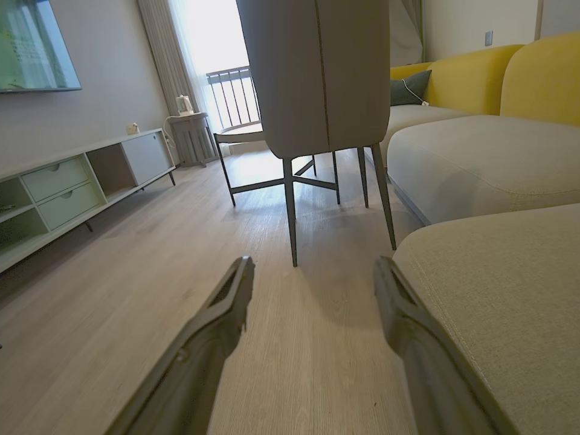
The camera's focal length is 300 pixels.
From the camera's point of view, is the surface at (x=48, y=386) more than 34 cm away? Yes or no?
Yes
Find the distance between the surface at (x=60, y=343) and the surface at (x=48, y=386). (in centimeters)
About 19.6 cm
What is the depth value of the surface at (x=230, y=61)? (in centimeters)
About 346.4 cm
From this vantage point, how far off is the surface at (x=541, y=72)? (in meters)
About 1.109 m
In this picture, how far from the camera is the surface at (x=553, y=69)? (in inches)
About 41.1 in
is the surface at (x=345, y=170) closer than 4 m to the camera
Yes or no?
Yes
